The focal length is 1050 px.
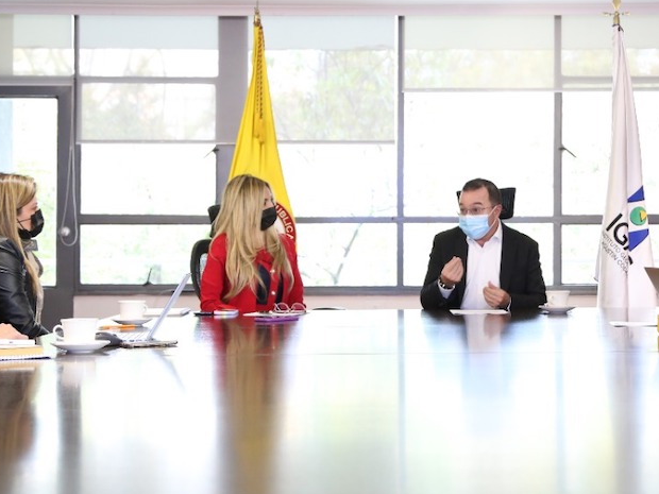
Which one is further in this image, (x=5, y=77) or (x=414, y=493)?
(x=5, y=77)

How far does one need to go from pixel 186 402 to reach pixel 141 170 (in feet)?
20.4

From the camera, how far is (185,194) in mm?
7878

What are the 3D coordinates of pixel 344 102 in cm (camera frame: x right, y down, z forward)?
(11, -107, 774)

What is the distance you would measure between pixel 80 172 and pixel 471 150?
2.91m

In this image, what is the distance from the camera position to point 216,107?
779cm

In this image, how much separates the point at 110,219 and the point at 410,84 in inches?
96.1

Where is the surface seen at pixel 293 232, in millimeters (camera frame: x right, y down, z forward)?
(-240, -102, 7187)

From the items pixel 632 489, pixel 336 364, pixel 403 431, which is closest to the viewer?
pixel 632 489

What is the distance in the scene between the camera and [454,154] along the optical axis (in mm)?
7787

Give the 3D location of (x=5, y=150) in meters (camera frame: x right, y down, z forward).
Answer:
(-2.40, -0.72, 7.96)

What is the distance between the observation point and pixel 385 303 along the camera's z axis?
7.85 meters

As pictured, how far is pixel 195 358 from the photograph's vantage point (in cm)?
255

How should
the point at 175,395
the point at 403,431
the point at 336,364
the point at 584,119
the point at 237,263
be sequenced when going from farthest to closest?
the point at 584,119, the point at 237,263, the point at 336,364, the point at 175,395, the point at 403,431

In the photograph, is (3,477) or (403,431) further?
(403,431)

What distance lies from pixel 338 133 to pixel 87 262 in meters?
2.10

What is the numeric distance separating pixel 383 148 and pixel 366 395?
5.99 m

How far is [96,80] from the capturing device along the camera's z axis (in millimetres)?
7824

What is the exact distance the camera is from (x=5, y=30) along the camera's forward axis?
7.85 m

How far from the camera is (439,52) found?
304 inches

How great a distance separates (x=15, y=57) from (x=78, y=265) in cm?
158

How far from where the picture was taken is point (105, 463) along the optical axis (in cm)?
134

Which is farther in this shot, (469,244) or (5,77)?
(5,77)
